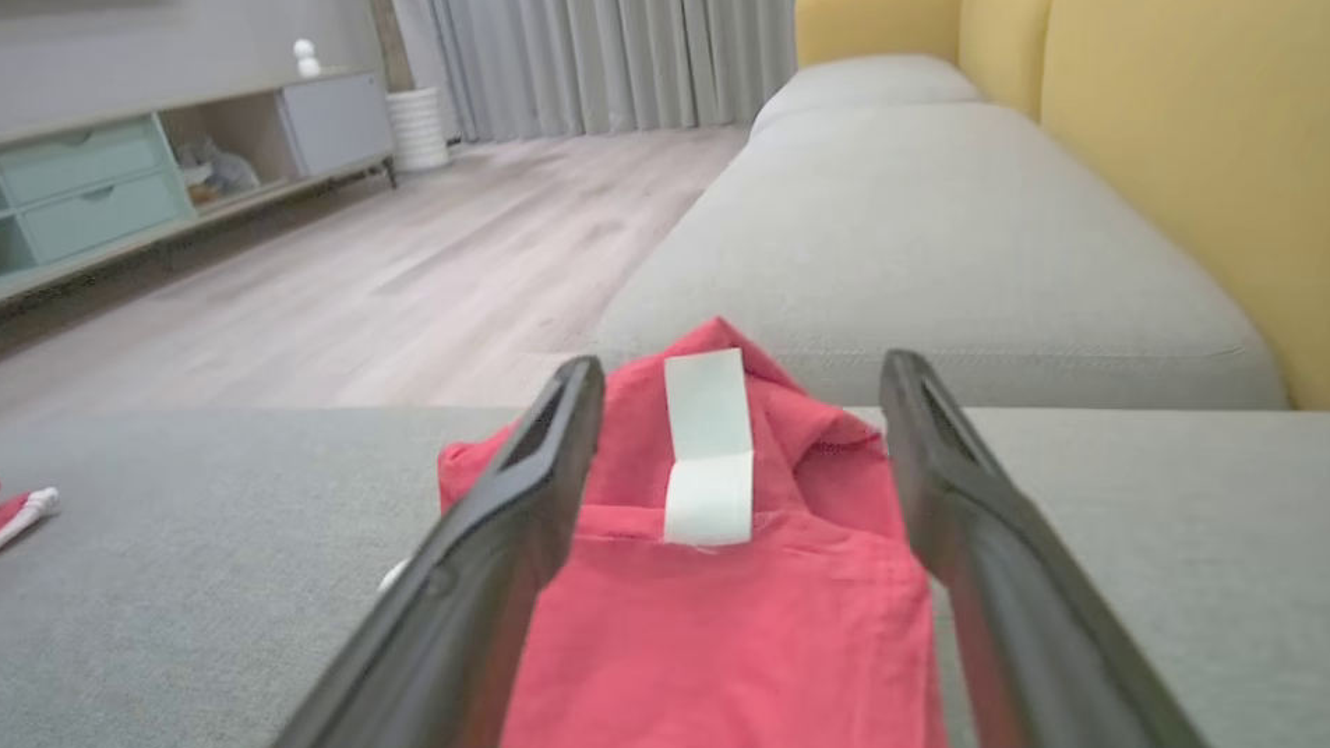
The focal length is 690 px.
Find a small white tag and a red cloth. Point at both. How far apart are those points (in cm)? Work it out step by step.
Small white tag: at (709, 500), depth ≈ 20.5 cm
Red cloth: at (740, 653), depth ≈ 18.6 cm
Difference in the image plane ≈ 3.8 cm
Depth difference = 20.5 − 18.6 = 1.9 cm
Straight-line distance = √(difference in the image plane² + depth difference²) = √(3.8² + 1.9²) = 4.2 cm
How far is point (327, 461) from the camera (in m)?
0.377
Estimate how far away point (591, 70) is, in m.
3.561
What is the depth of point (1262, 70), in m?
0.567
